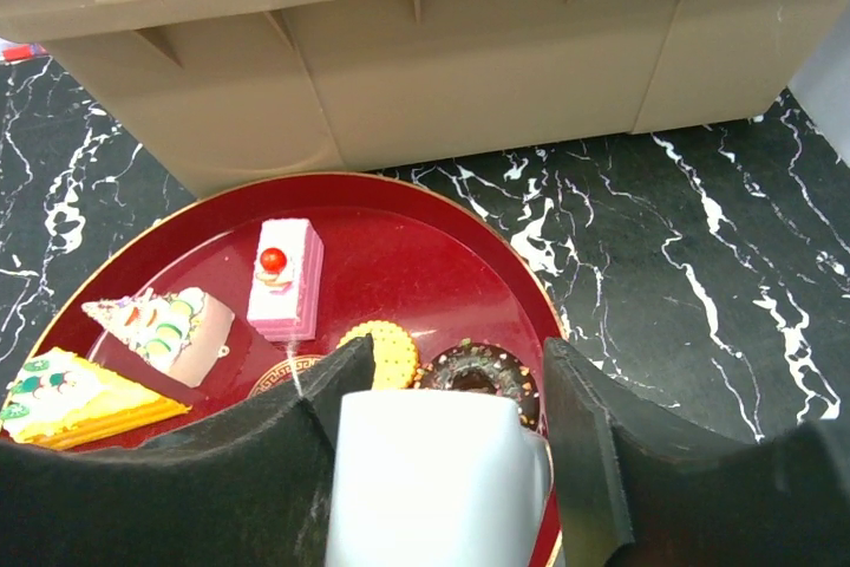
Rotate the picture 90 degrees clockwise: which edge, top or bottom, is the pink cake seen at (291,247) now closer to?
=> top
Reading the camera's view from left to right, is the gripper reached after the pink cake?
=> yes
